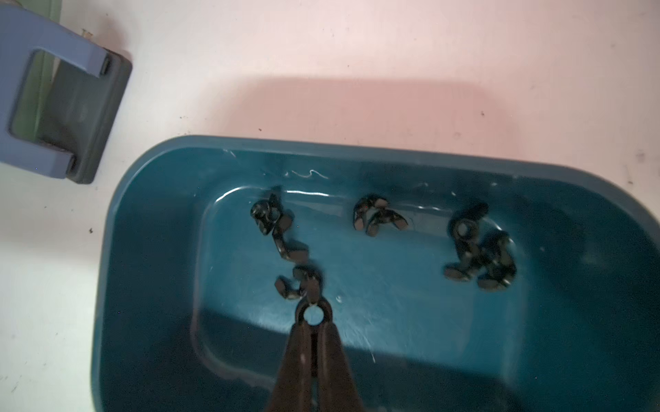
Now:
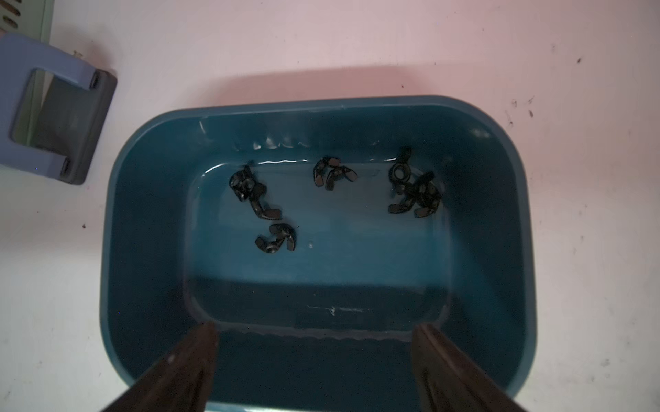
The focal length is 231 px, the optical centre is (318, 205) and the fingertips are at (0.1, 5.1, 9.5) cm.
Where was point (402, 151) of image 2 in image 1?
[472, 207]
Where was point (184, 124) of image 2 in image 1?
[202, 148]
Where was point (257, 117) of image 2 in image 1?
[291, 155]
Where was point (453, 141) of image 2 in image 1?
[554, 213]
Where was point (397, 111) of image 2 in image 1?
[479, 172]
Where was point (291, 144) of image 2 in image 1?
[329, 178]
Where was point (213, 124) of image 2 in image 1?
[236, 153]
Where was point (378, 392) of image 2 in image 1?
out of view
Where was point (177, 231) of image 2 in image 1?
[188, 258]
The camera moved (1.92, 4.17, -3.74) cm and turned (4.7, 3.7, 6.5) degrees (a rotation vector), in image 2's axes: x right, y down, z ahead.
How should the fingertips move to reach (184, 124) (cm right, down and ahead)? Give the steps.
Match in image 1: (202, 148)
Lens distortion: small
Corrected for the turn = (202, 148) rotated by (-4.7, -3.7, -6.5) degrees = (180, 181)
Parallax in y = 181 - 124 = 57 px
Pixels from centre = 181 - 205 = -24 px
Depth = (focal length · move down - pixels from centre · move ahead) / parallax = (231 · 4.17 - (-24) · (-3.74)) / 57 = (963.27 - 89.76) / 57 = 873.51 / 57 = 15.3 cm
Right of the camera ≈ -8.9 cm
Down from the camera ≈ -5.0 cm
Offset = (right, down, depth) - fingertips = (-8.9, -5.0, 15.3) - (0.1, 5.1, 9.5) = (-9.0, -10.1, 5.8) cm
Between the fingers? no
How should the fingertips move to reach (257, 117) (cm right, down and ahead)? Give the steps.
Match in image 1: (291, 155)
Lens distortion: small
Corrected for the turn = (291, 155) rotated by (-4.7, -3.7, -6.5) degrees = (272, 178)
Parallax in y = 178 - 117 = 61 px
Pixels from centre = 178 - 205 = -27 px
Depth = (focal length · move down - pixels from centre · move ahead) / parallax = (231 · 4.17 - (-27) · (-3.74)) / 61 = (963.27 - 100.98) / 61 = 862.29 / 61 = 14.1 cm
Right of the camera ≈ -3.7 cm
Down from the camera ≈ -5.0 cm
Offset = (right, down, depth) - fingertips = (-3.7, -5.0, 14.1) - (0.1, 5.1, 9.5) = (-3.8, -10.1, 4.6) cm
Between the fingers? no
